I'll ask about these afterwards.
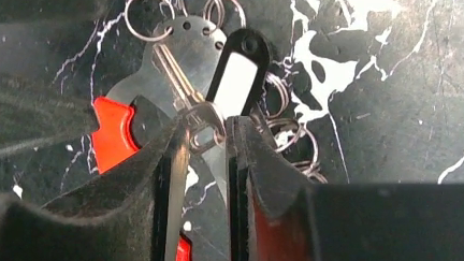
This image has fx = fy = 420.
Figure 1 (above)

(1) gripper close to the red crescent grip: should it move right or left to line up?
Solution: Left
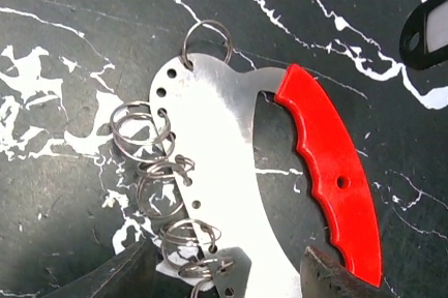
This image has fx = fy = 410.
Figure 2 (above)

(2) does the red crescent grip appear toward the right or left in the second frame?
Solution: Right
